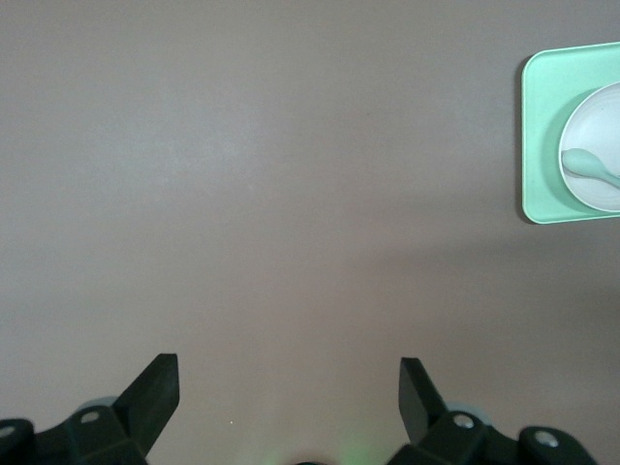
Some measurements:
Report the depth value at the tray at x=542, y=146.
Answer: 0.594 metres
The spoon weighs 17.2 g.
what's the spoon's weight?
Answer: The spoon weighs 17.2 g.
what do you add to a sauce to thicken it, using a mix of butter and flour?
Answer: A roux
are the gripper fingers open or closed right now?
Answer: The gripper fingers are open, with a wide gap between them.
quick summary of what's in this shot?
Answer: A mostly bare grey-brown surface with black gripper fingers at the bottom edge and, at the upper right, a mint green tray holding a white round dish and a pale green spoon.
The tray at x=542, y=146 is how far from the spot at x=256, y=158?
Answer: 0.459 metres
